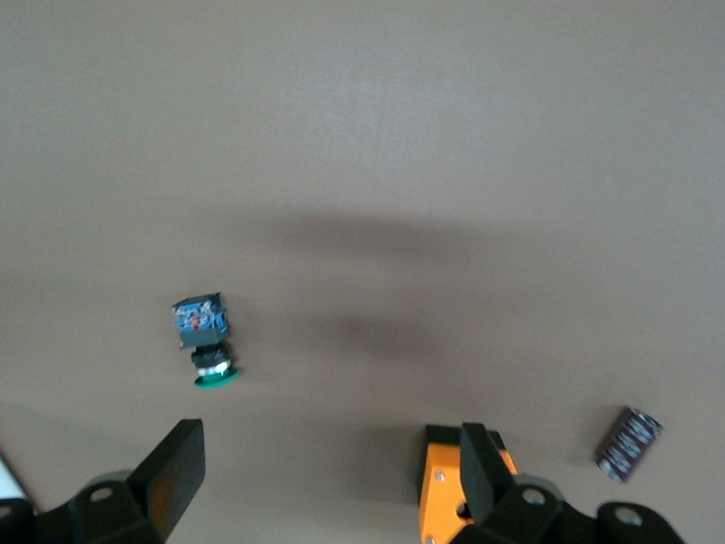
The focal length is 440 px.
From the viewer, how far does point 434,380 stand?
403 mm

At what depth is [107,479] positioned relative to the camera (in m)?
0.111

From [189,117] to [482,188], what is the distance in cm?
24.6

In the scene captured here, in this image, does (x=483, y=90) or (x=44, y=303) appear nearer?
(x=483, y=90)

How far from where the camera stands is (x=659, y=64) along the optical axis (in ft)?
1.088

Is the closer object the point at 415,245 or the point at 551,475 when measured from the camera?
the point at 415,245

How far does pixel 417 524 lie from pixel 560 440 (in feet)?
0.545

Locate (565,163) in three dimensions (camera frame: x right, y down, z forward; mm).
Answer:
(162, -89, 352)

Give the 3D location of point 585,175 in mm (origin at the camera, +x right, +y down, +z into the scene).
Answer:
(178, -80, 354)

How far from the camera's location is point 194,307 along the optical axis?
14.45 inches

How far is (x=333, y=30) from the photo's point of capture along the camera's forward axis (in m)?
0.335

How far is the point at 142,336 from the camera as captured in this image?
405mm

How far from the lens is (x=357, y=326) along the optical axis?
15.50 inches

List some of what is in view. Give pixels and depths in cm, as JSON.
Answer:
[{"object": "small black cylinder", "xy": [627, 444], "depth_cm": 38.8}, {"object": "orange cube", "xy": [448, 499], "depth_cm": 36.1}]

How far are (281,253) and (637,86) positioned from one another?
314 millimetres

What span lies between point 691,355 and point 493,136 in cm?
26.6

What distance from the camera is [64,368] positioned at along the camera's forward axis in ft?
1.366

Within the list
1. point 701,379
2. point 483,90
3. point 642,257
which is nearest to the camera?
point 483,90
